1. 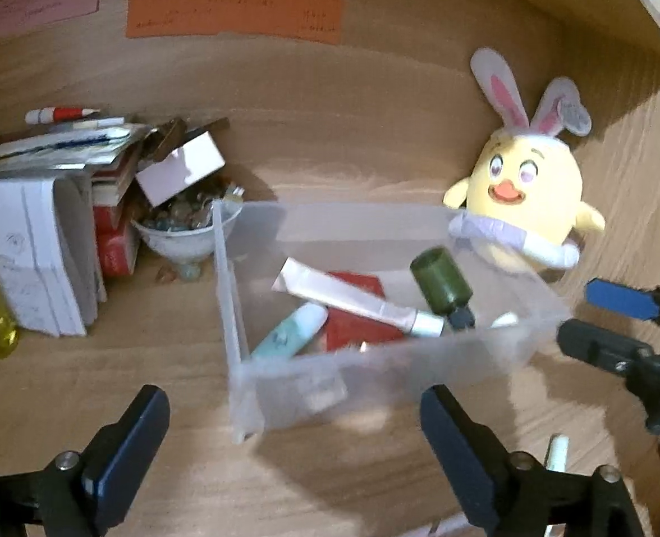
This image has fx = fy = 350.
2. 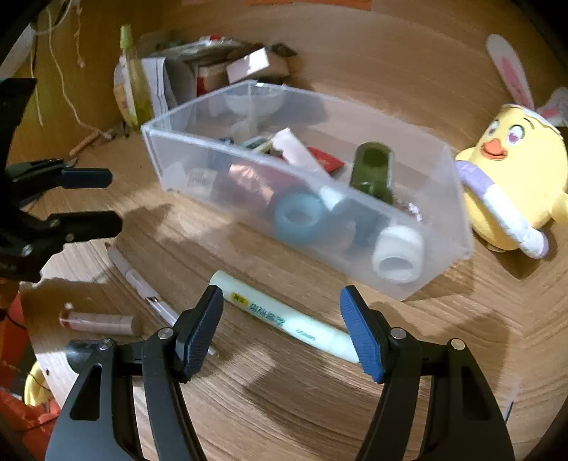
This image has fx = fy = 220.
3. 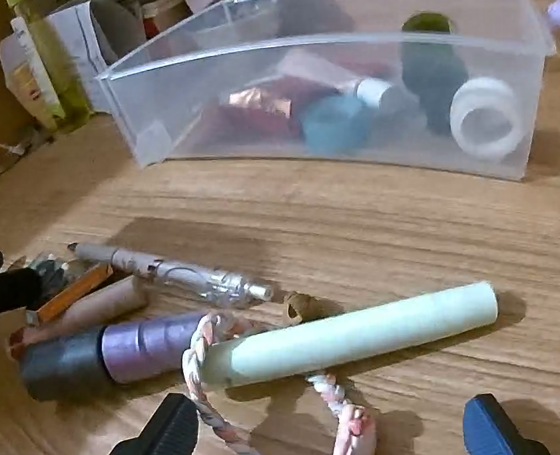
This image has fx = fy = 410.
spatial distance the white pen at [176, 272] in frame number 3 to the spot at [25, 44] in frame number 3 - 377 mm
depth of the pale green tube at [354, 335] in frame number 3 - 127 mm
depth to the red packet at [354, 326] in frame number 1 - 255 mm
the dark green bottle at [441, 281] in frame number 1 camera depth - 288 mm
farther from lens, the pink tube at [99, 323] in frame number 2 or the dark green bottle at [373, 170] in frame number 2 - The dark green bottle
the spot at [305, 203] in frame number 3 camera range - 208 mm
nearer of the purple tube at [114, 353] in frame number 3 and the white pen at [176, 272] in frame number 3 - The purple tube
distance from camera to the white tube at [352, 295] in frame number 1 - 286 mm
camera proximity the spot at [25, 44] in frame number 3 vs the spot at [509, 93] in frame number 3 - The spot at [509, 93] in frame number 3
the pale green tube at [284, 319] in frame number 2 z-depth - 122 mm
